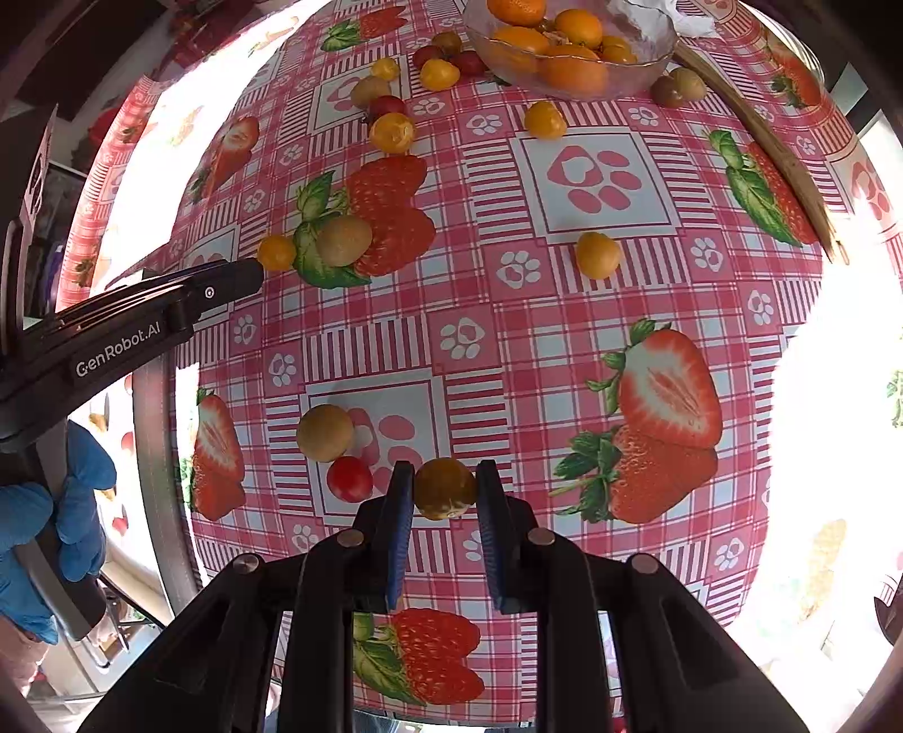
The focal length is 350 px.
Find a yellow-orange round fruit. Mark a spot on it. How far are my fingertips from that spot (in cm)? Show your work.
Where the fingertips would meet: pixel (445, 480), depth ~ 12.9 cm
Yellow-orange round fruit: pixel (445, 488), depth ~ 10.9 cm
Forward = object depth - fingertip depth = 10.9 - 12.9 = -2.0 cm
Right of the fingertips ~ 0.0 cm
Down from the fingertips ~ -0.3 cm
Straight-line distance = sqrt(forward**2 + right**2 + down**2) = sqrt((-2.0)**2 + 0.0**2 + (-0.3)**2) = 2.0 cm
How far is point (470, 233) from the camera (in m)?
0.151
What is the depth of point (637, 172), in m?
0.132
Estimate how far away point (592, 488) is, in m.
0.134
